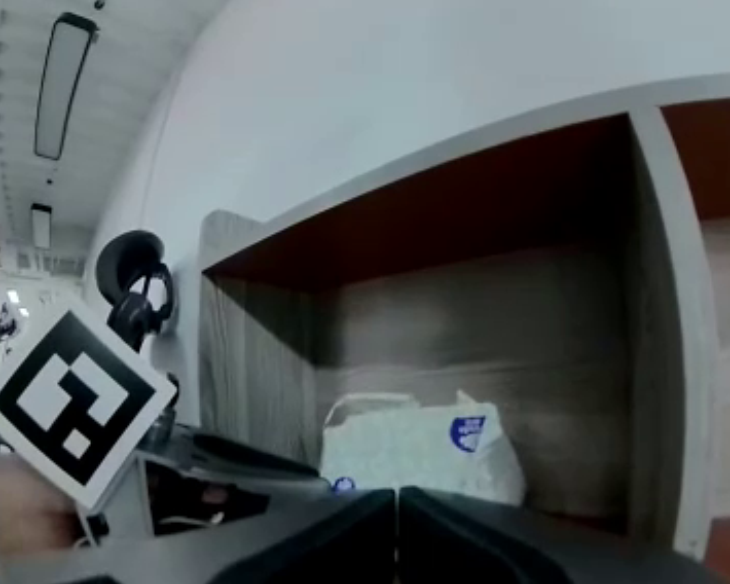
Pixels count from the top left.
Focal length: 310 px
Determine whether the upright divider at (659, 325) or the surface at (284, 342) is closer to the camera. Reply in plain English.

That's the upright divider at (659, 325).

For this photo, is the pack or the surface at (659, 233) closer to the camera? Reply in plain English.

The surface at (659, 233) sits closer.

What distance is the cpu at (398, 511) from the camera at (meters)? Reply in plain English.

This photo doesn't show any cpu.

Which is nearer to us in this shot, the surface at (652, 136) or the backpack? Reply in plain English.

The camera can't see the backpack from here.

